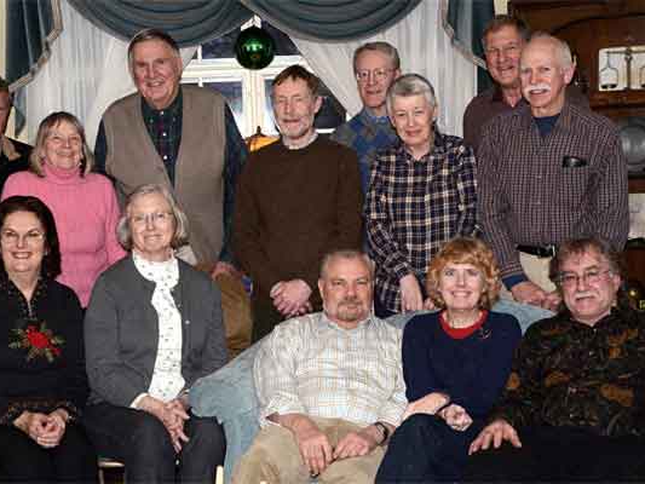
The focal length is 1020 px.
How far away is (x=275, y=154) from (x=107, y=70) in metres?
2.37

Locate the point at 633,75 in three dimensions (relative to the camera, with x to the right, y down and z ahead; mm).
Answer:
(1750, -936, 5786)

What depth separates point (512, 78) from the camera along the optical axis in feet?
13.8

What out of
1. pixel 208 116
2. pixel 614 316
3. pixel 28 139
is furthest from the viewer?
pixel 28 139

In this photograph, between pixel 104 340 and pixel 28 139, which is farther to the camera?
pixel 28 139

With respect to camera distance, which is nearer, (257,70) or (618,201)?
(618,201)

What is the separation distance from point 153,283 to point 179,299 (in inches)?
4.3

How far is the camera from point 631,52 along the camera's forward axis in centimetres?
578

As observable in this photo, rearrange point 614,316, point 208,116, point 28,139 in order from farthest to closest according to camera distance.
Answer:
point 28,139, point 208,116, point 614,316

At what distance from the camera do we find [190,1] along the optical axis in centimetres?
591

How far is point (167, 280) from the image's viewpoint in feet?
12.0

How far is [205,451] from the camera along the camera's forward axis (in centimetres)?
342

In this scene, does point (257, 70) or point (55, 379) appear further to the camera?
point (257, 70)

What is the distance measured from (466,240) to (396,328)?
0.42m

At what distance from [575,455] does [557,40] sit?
4.77 feet

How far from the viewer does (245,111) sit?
6339 mm

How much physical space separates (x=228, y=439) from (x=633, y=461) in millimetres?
1333

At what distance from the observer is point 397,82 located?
3734 millimetres

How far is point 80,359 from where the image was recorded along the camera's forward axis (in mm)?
3553

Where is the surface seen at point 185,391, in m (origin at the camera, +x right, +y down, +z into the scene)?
(-0.48, 0.53, 3.60)

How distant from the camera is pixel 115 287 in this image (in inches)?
141

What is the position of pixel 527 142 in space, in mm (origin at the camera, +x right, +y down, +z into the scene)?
(745, -364, 3739)

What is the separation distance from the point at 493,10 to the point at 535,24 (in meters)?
0.31
